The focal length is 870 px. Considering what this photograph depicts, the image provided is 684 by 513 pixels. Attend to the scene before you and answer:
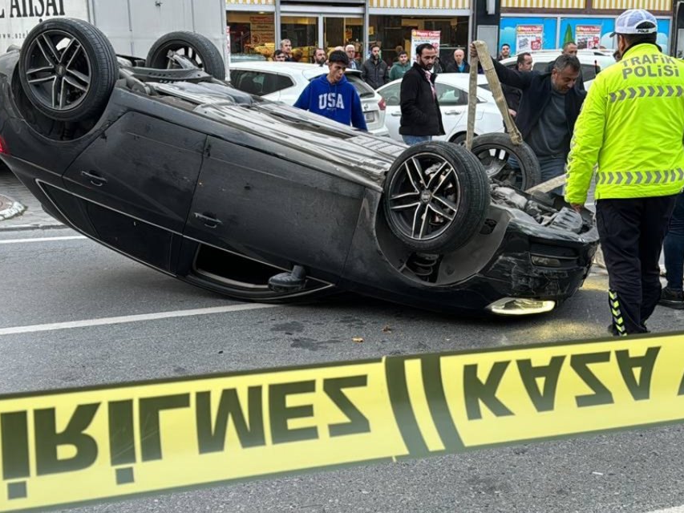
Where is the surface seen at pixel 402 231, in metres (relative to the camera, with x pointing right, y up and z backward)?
(0.33, 0.14, -4.80)

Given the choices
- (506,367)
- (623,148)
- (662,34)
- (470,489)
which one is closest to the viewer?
(506,367)

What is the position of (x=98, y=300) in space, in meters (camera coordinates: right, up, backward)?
(-1.64, -0.30, -5.85)

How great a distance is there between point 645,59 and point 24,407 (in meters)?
3.30

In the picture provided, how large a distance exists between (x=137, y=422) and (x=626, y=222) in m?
2.92

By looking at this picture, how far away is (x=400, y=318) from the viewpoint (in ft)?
17.8

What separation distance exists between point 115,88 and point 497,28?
19.1 metres

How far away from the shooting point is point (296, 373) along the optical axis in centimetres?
238

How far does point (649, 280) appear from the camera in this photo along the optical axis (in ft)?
15.0

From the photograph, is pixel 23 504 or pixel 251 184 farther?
pixel 251 184

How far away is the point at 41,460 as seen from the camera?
220 centimetres

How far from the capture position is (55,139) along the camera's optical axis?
17.9ft

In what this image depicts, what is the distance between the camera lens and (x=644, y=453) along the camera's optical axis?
3.69 metres

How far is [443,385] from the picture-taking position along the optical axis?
254 cm

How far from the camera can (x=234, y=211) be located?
512 cm

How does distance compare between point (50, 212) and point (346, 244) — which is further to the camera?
point (50, 212)

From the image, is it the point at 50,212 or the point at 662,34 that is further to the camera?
the point at 662,34

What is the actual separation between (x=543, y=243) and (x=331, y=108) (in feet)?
10.6

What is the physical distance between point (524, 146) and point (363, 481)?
3.32 m

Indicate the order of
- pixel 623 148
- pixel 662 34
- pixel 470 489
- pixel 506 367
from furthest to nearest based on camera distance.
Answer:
1. pixel 662 34
2. pixel 623 148
3. pixel 470 489
4. pixel 506 367

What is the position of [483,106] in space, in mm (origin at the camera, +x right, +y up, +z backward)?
(1933, 2049, -11935)

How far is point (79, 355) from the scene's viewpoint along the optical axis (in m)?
4.77

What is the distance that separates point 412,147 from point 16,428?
10.2ft
